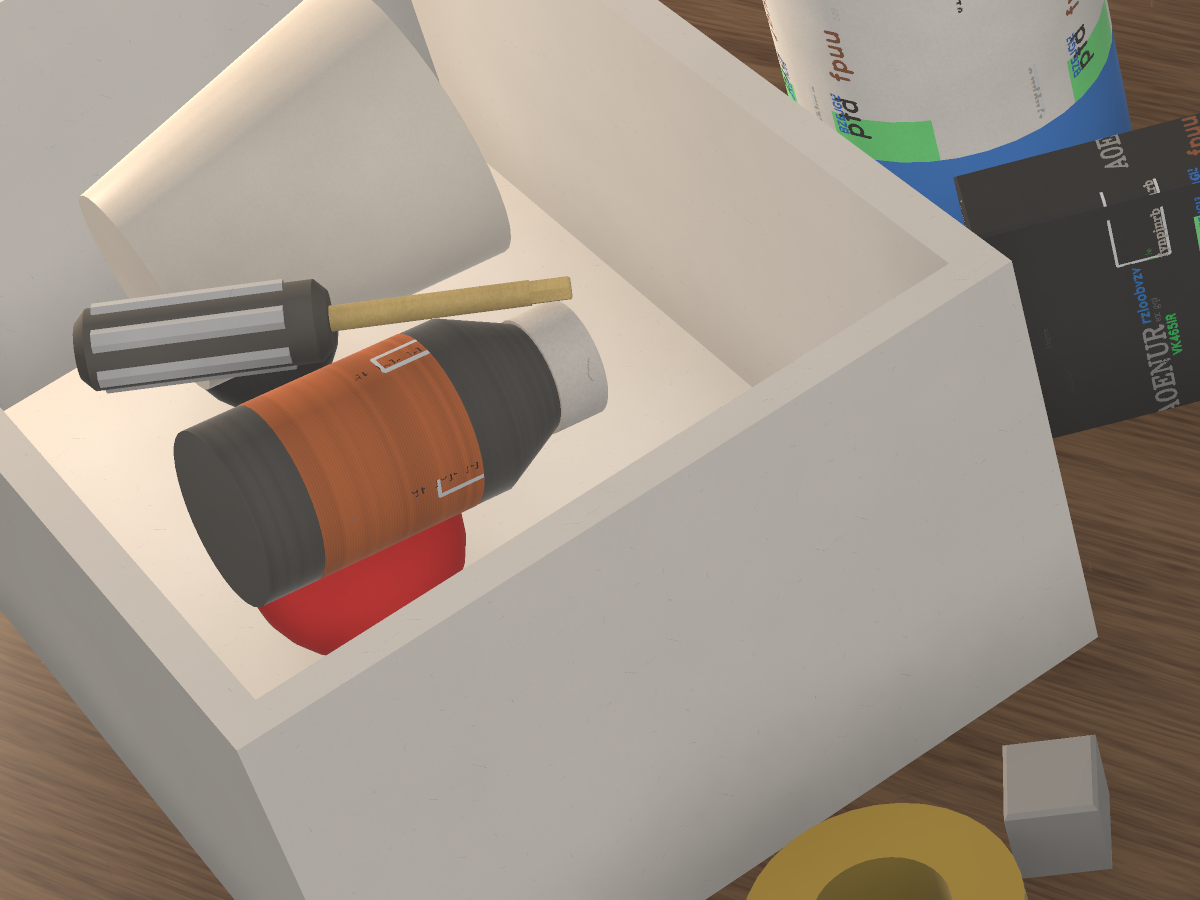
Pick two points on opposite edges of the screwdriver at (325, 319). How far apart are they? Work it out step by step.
True size ~ 12.1 cm
Edge pixels: (74, 352), (571, 287)
Size in the image = sqrt((571 - 74)**2 + (352 - 287)**2) = 501 px
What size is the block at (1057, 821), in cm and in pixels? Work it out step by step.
True size ~ 3.0 cm
Edge pixels: (1049, 740), (1063, 873)
Size in the image = sqrt((1063 - 1049)**2 + (873 - 740)**2) = 134 px
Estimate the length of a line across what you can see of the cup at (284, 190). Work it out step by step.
True size ~ 6.7 cm
Edge pixels: (218, 75), (348, 302)
Size in the image = sqrt((348 - 218)**2 + (302 - 75)**2) = 262 px
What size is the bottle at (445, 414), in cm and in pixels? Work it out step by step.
True size ~ 10.5 cm
Edge pixels: (196, 530), (595, 346)
Size in the image = sqrt((595 - 196)**2 + (530 - 346)**2) = 439 px
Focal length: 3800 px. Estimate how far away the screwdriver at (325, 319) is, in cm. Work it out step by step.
Distance from the camera = focal length * true size / size in the image = 3800 * 12.1 / 501 = 91.8 cm
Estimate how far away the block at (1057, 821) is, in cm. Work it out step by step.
Distance from the camera = focal length * true size / size in the image = 3800 * 3.0 / 134 = 85.1 cm
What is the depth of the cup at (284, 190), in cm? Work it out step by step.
Distance from the camera = focal length * true size / size in the image = 3800 * 6.7 / 262 = 97.2 cm
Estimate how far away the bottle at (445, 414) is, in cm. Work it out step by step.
Distance from the camera = focal length * true size / size in the image = 3800 * 10.5 / 439 = 90.9 cm
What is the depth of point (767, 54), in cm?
110.6
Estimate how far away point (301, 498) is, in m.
0.872
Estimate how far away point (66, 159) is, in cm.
103.8
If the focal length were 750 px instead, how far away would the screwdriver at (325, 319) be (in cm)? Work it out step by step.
Distance from the camera = focal length * true size / size in the image = 750 * 12.1 / 501 = 18.1 cm
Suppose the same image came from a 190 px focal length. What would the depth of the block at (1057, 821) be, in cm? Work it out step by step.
Distance from the camera = focal length * true size / size in the image = 190 * 3.0 / 134 = 4.3 cm
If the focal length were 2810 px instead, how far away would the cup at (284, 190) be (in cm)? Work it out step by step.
Distance from the camera = focal length * true size / size in the image = 2810 * 6.7 / 262 = 71.9 cm
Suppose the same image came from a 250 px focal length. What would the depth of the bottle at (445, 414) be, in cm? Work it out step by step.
Distance from the camera = focal length * true size / size in the image = 250 * 10.5 / 439 = 6.0 cm
